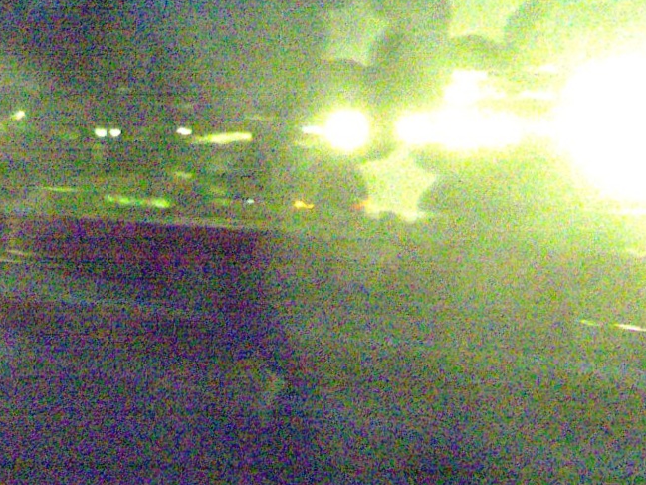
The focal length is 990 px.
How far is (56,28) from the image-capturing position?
2723 inches

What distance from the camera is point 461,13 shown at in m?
43.8

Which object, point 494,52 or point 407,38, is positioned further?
point 407,38

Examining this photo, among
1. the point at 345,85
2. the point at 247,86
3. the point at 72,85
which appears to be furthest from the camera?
the point at 72,85

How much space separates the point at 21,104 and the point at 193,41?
18885 millimetres

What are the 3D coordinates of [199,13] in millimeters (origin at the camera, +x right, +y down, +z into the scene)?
(-6775, -12574, 55962)

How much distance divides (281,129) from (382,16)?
7.10 meters

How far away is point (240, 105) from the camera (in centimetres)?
5183

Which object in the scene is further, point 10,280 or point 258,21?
point 258,21

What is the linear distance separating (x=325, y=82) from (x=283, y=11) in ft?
19.4

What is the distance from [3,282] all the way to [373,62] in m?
29.3

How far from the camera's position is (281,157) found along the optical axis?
49512 millimetres

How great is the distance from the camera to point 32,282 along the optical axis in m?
19.6

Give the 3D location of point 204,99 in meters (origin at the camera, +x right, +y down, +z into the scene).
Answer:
(-6.38, -7.65, 55.36)

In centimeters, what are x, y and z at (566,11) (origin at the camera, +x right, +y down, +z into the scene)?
(931, -885, 4164)

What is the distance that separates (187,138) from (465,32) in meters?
18.6

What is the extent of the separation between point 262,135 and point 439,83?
945 centimetres

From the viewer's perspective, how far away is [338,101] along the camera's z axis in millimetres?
50109

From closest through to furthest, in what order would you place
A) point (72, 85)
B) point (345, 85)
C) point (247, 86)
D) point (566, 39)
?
point (566, 39) → point (345, 85) → point (247, 86) → point (72, 85)

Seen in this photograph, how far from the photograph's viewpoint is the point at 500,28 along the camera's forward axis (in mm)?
42365

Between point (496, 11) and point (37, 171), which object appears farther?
point (37, 171)

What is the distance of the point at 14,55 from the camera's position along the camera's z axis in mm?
67632

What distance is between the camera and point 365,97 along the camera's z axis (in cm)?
4462
